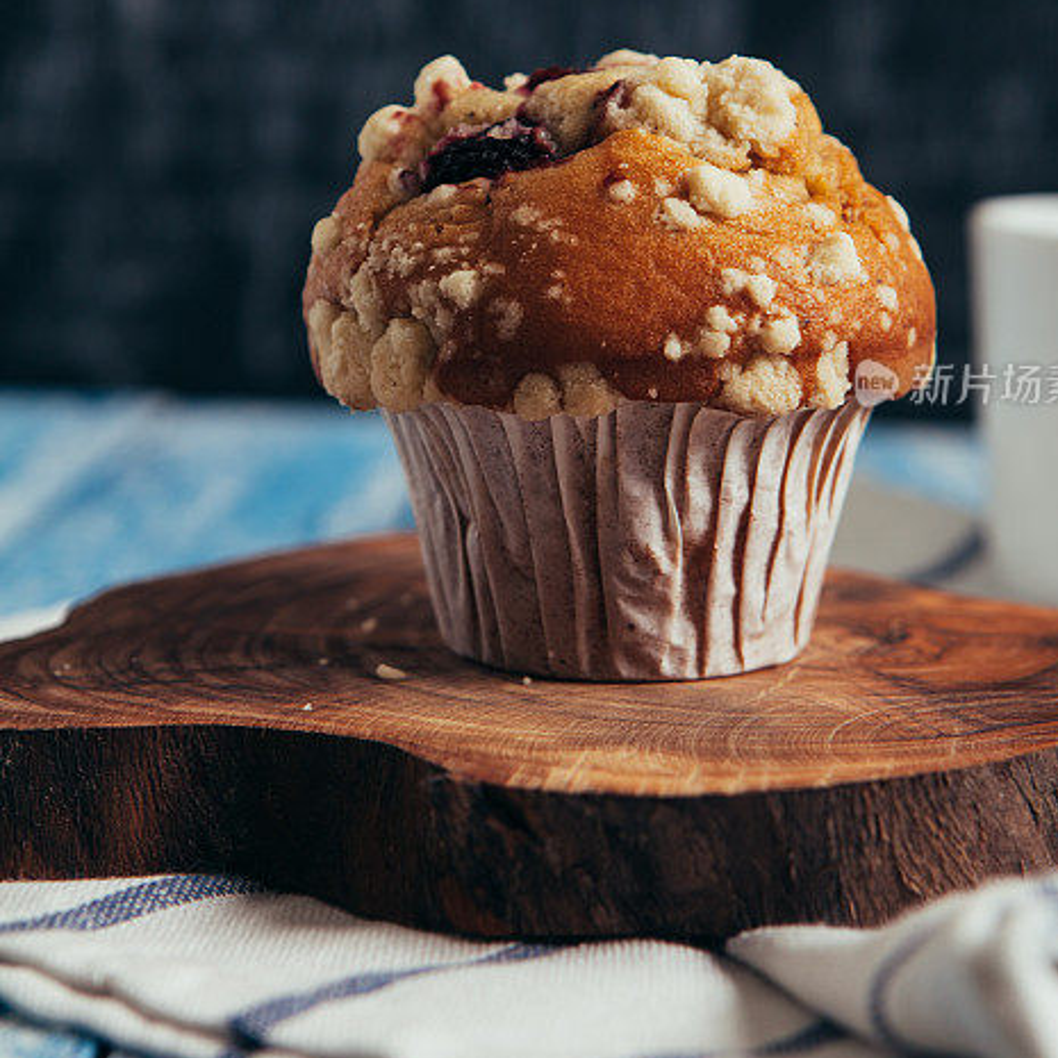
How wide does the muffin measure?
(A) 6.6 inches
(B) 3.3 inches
B
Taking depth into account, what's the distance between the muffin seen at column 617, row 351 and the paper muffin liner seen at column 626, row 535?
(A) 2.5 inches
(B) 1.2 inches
B
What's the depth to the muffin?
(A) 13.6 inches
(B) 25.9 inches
A
